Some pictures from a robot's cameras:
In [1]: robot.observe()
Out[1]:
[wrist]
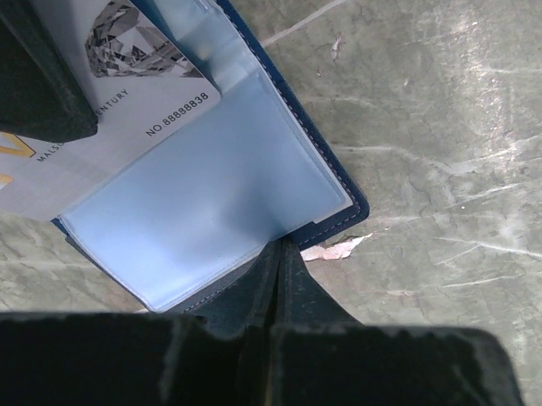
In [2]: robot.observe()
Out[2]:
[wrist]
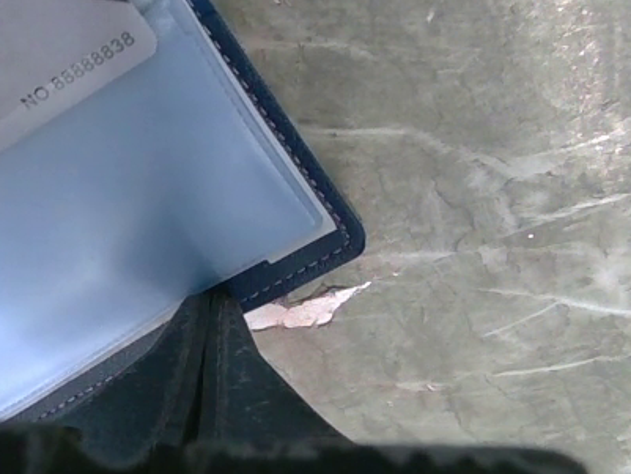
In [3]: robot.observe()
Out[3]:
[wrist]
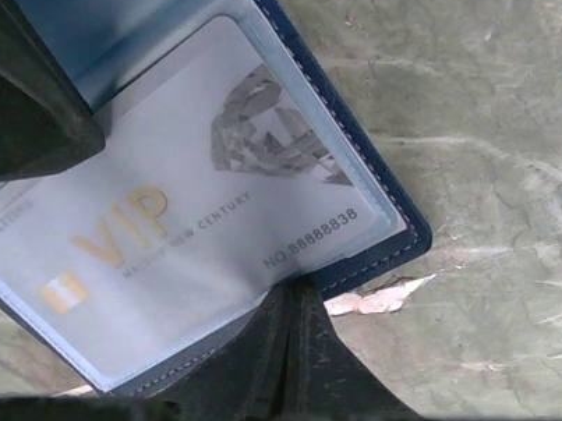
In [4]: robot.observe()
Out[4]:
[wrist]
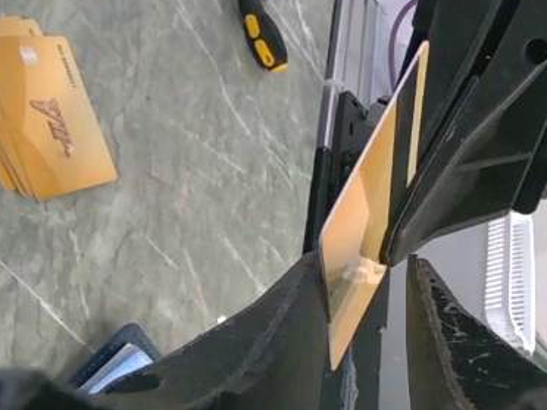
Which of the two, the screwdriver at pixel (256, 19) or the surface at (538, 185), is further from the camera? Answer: screwdriver at pixel (256, 19)
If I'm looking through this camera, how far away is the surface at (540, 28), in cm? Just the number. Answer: 18.7
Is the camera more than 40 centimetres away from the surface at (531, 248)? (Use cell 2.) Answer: No
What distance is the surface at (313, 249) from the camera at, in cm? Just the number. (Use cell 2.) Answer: 14.2
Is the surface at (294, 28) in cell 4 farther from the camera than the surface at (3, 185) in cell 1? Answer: Yes
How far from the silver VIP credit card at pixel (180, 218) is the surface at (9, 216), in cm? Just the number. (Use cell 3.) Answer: 3.9
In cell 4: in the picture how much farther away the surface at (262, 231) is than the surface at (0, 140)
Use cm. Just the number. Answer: 15.2
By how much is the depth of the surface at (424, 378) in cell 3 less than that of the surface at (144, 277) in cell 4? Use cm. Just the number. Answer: 23.0
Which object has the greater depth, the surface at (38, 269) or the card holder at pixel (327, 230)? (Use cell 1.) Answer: surface at (38, 269)
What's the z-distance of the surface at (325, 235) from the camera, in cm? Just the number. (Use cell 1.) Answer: 14.4
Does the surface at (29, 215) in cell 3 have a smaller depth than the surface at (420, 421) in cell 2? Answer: Yes
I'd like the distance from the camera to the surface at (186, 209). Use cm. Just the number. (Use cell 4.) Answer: 43.3
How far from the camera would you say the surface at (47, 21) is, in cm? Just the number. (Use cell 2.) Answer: 10.9
